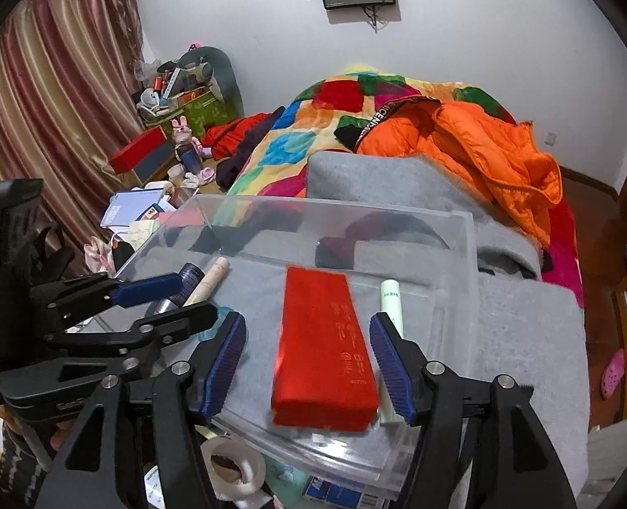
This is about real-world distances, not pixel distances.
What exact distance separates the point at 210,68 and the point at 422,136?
167.3 centimetres

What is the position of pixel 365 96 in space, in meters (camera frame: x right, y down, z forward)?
(0.154, -0.463, 0.634)

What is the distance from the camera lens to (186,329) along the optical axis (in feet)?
0.40

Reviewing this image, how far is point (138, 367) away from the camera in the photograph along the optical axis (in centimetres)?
7.8

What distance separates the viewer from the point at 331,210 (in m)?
0.19

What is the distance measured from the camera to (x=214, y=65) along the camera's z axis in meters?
1.31

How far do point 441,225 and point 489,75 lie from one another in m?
1.61

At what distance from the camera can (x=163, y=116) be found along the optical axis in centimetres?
133.6

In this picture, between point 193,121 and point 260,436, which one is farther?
point 193,121

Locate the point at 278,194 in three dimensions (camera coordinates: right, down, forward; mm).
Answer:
(-65, -113, 466)

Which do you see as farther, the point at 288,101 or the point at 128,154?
the point at 288,101

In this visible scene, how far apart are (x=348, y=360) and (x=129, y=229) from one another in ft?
2.77

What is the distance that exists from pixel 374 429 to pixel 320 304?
9.6cm

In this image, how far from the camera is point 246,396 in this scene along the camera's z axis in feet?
0.53

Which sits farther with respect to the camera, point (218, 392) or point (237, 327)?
point (237, 327)

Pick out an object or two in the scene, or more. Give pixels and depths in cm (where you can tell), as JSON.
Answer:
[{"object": "red packet", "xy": [325, 348], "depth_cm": 14.6}, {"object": "pale green tube", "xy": [390, 300], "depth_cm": 17.9}, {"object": "grey blanket", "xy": [529, 335]}]

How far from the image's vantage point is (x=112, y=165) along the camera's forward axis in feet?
2.90

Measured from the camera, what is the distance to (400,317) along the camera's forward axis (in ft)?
0.55
